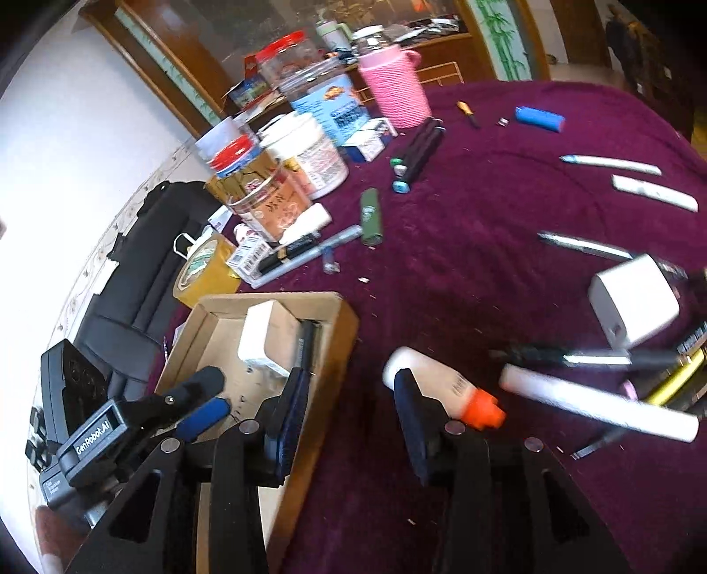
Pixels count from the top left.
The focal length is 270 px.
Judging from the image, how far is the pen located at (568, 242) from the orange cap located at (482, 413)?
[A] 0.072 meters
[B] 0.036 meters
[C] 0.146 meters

[C] 0.146 meters

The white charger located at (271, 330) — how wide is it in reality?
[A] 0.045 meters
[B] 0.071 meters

[A] 0.045 meters

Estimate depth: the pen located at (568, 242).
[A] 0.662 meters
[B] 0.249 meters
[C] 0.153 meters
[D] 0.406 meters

[C] 0.153 meters

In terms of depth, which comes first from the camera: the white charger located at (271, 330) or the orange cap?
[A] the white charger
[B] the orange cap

[B] the orange cap

